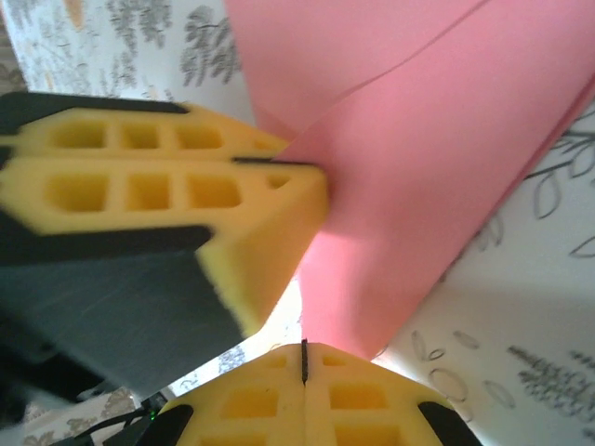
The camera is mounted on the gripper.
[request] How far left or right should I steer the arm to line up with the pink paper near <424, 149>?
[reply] right: 2.3 centimetres
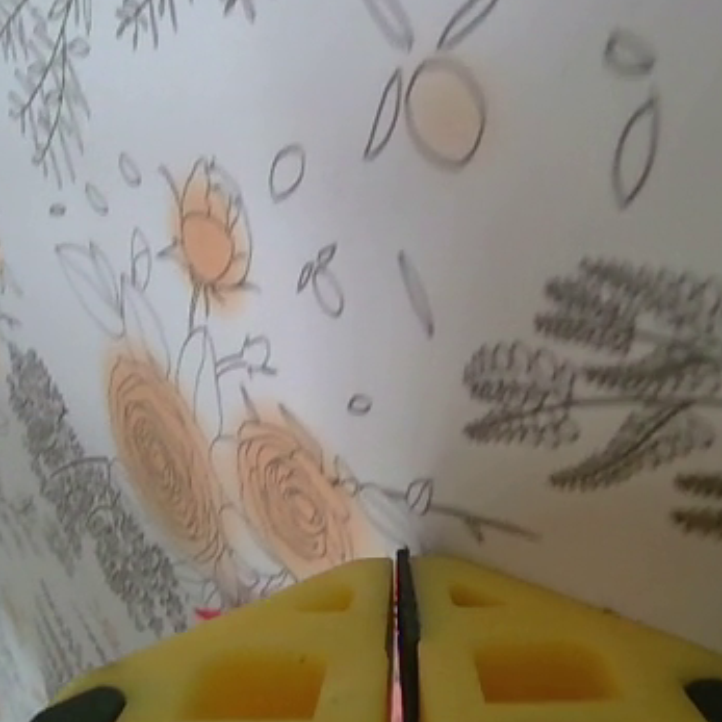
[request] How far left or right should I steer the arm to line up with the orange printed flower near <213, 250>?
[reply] left: 2.5 centimetres
